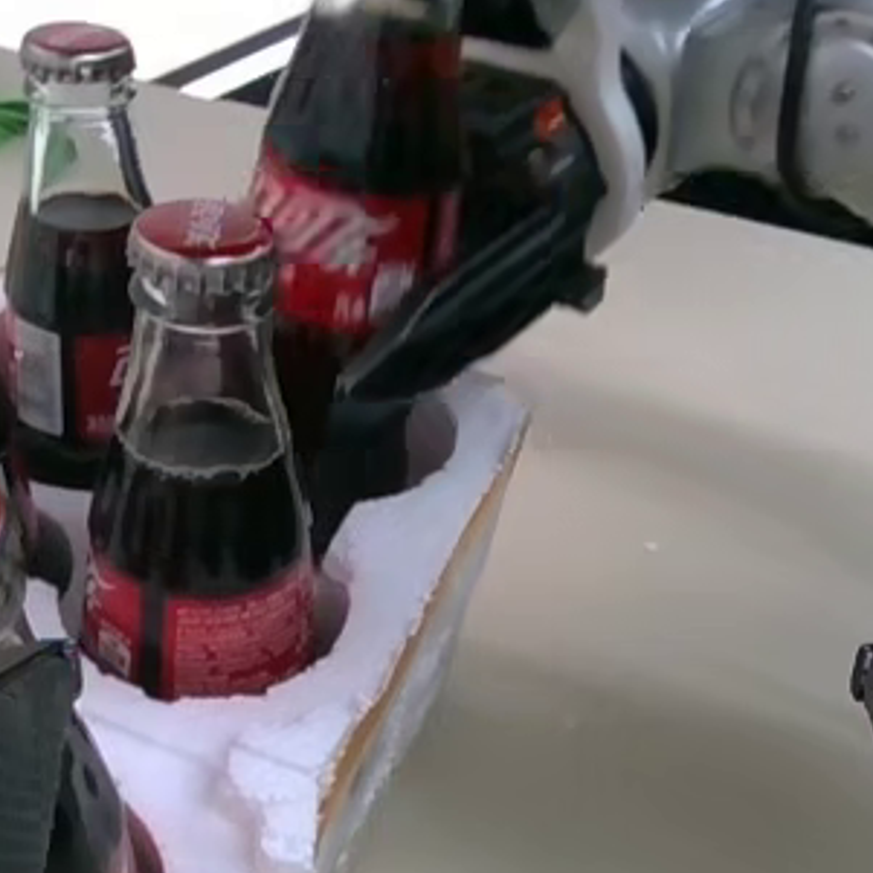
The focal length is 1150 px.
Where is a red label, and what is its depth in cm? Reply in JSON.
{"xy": [355, 253], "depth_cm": 26.3}
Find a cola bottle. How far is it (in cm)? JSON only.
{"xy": [85, 189], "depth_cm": 29.7}
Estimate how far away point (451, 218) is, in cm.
26.6
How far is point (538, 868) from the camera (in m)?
0.340
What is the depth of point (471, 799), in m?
0.356
